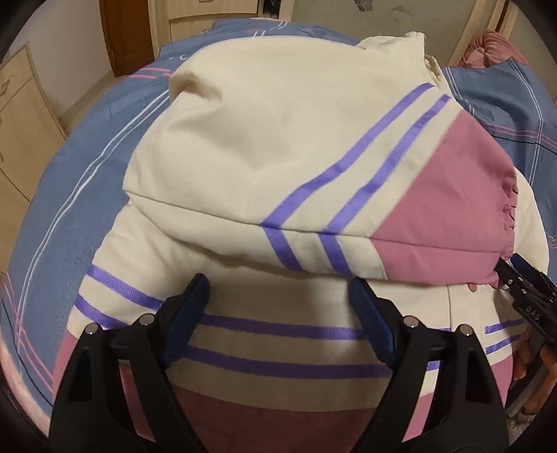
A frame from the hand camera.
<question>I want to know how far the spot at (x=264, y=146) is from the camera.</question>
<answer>about 106mm</answer>
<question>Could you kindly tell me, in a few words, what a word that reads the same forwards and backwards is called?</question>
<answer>A palindrome</answer>
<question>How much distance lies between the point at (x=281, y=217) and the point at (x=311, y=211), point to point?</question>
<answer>about 14mm</answer>
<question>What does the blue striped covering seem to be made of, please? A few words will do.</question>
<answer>Woven fabric, possibly cotton</answer>
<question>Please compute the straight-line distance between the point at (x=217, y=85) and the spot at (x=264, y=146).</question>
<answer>about 52mm</answer>
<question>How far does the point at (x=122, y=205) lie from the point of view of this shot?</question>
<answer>about 126mm</answer>
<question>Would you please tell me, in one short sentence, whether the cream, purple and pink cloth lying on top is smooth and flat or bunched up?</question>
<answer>It is bunched up, with visible folds and creases.</answer>
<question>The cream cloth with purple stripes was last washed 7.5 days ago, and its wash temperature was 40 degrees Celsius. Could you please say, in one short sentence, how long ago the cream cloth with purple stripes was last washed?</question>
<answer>It was last washed 7.5 days ago.</answer>
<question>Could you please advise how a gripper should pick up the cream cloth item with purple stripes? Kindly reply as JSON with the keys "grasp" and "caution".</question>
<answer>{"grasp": "Pinch a raised fold or edge gently and lift slowly", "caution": "Avoid catching the cloth beneath it"}</answer>
